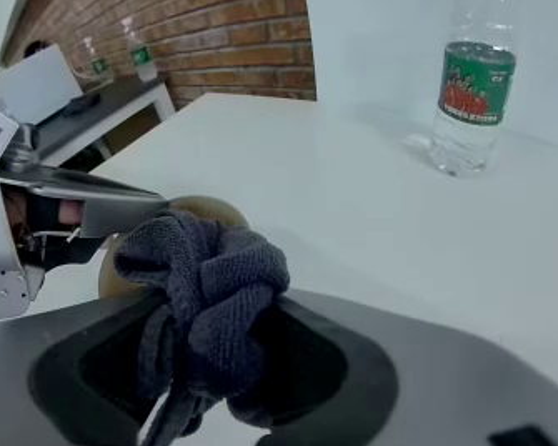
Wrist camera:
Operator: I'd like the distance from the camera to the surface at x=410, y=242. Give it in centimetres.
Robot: 20.9
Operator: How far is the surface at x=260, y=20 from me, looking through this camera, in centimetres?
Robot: 44.0
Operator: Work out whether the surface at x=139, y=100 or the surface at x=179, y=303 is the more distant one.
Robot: surface at x=139, y=100
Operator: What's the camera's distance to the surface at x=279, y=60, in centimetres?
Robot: 50.4
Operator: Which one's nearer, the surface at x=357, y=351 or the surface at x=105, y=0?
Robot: surface at x=357, y=351
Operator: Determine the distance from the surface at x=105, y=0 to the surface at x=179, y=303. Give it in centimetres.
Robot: 109.3
